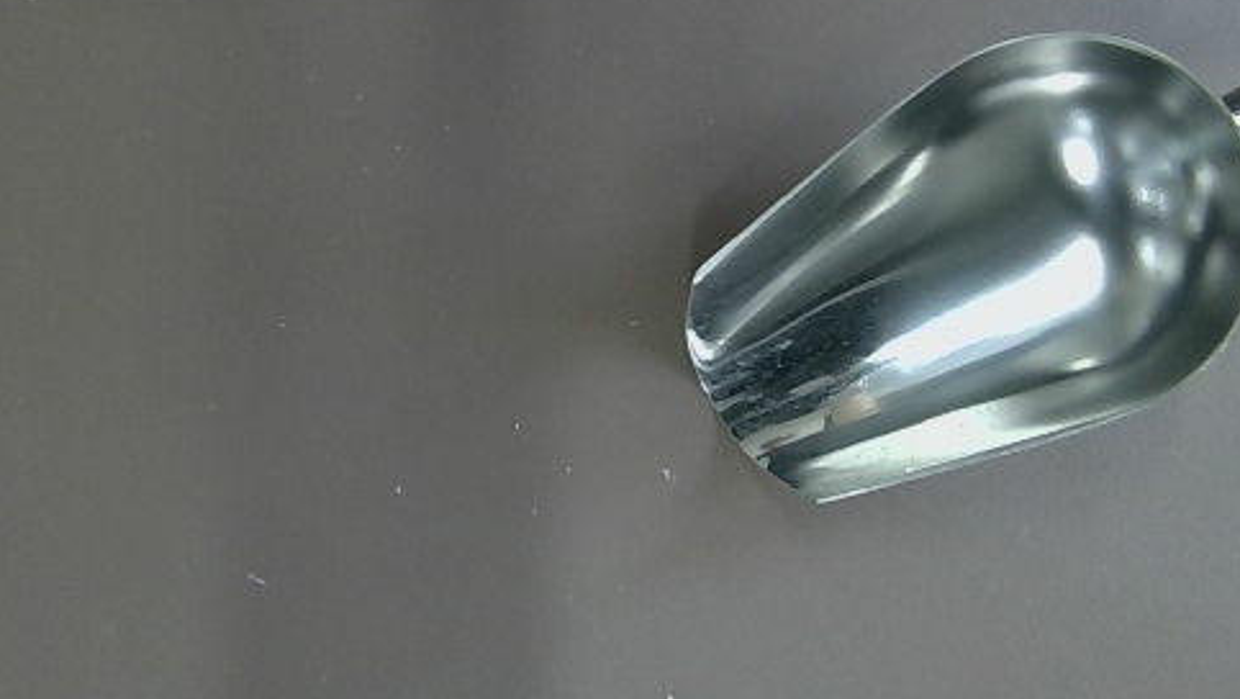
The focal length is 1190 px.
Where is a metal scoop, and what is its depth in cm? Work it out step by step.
Location: (984, 265)
Opposite edges: (1054, 34), (1164, 391)
Span in pixels = sqrt((1164 - 1054)**2 + (391 - 34)**2) = 374 px
Real span ~ 9.3 cm
Depth = focal length * real span / span in pixels = 1190 * 9.3 / 374 = 29.6 cm
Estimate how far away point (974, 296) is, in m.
0.31
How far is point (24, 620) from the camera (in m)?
0.33
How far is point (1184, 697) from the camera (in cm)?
33.2
